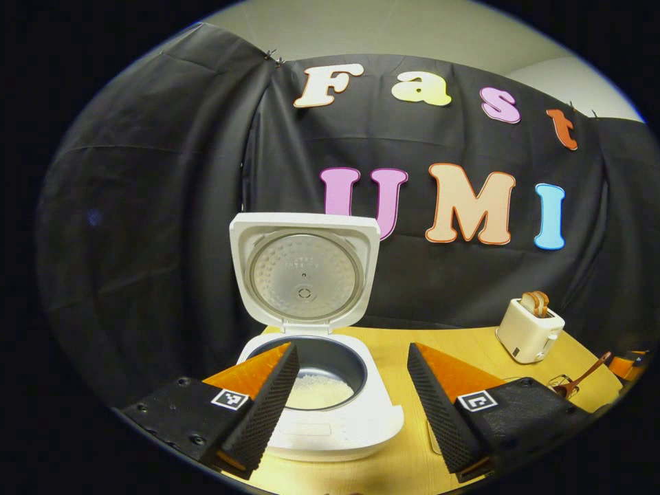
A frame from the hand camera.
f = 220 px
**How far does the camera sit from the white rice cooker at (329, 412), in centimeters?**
20.1 cm

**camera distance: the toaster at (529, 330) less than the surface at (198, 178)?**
Yes

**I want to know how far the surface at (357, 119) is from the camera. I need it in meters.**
0.644 m

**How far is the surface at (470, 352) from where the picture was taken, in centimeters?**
47.4 cm

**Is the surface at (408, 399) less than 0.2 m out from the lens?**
No

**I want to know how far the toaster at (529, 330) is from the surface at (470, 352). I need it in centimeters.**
19.2 cm

